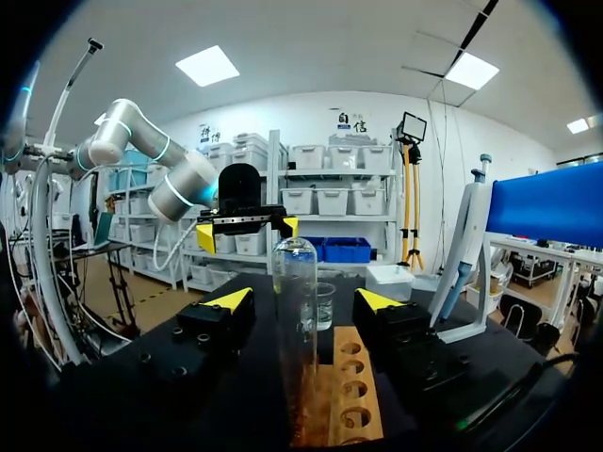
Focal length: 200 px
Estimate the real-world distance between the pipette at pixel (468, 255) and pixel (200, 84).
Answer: 2.85m.
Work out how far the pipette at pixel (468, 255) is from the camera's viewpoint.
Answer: 0.18m.
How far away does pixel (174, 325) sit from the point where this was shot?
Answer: 0.30m.
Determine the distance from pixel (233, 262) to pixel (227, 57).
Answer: 2.38m.
